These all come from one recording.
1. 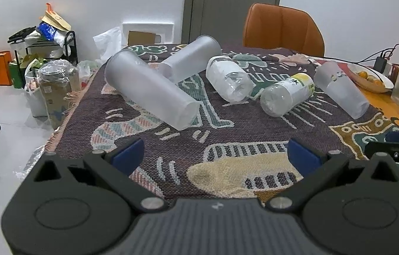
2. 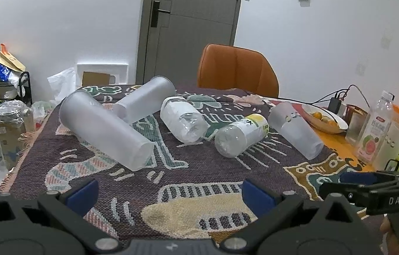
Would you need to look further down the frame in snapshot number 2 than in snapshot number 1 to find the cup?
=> yes
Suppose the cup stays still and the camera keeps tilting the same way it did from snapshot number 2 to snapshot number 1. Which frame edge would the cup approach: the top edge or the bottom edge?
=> the top edge
